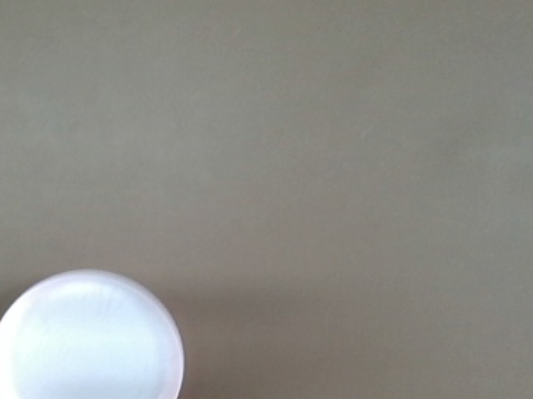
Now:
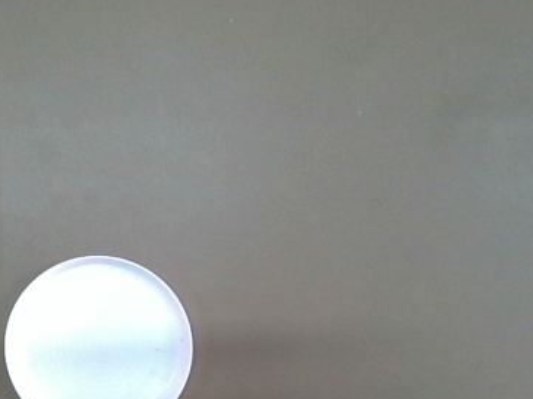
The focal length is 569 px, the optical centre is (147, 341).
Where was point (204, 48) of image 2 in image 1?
[208, 59]
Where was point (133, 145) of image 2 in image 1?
[130, 157]
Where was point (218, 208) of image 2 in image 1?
[215, 226]
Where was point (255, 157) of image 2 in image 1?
[255, 175]
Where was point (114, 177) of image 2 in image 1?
[109, 190]
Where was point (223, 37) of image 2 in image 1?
[228, 48]
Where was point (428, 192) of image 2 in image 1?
[426, 218]
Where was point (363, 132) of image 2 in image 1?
[366, 154]
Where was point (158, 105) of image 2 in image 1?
[158, 117]
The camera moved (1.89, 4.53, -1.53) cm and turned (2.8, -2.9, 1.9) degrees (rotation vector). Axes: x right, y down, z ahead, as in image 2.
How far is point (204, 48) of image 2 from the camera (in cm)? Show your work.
Same point in image 1: (208, 59)
Lens distortion: small
With the camera's turn undone = (208, 59) rotated by (-2.8, 2.9, -1.9) degrees = (227, 89)
Shift in y = 89 - 48 = 41 px
Pixels from centre = 89 - 341 = -252 px
Depth = (focal length · move down - pixels from centre · move ahead) / shift = (569 · 4.53 - (-252) · (-1.53)) / 41 = (2577.57 - 385.56) / 41 = 2192.01 / 41 = 53.5 cm
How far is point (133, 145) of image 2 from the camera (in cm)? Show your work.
Same point in image 1: (130, 157)
Lens distortion: small
With the camera's turn undone = (130, 157) rotated by (-2.8, 2.9, -1.9) degrees = (153, 188)
Shift in y = 188 - 145 = 43 px
Pixels from centre = 188 - 341 = -153 px
Depth = (focal length · move down - pixels from centre · move ahead) / shift = (569 · 4.53 - (-153) · (-1.53)) / 43 = (2577.57 - 234.09) / 43 = 2343.48 / 43 = 54.5 cm
